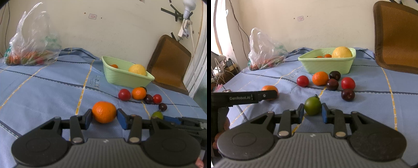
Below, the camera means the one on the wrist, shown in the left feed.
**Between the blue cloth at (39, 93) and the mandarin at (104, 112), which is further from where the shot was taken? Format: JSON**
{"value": "blue cloth"}

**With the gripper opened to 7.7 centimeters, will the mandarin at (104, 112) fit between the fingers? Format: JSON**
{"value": true}

